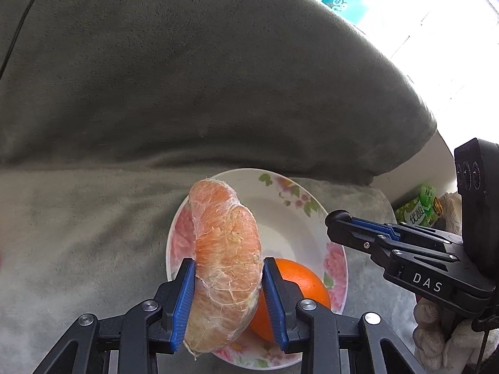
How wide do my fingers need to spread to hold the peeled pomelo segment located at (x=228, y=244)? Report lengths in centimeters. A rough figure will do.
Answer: 3 centimeters
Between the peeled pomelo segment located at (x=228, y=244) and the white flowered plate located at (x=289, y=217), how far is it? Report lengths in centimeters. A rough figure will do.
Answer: 13 centimeters
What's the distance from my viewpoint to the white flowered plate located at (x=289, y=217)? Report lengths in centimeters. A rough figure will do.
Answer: 22 centimeters
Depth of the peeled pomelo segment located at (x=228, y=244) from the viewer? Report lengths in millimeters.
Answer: 109 millimeters
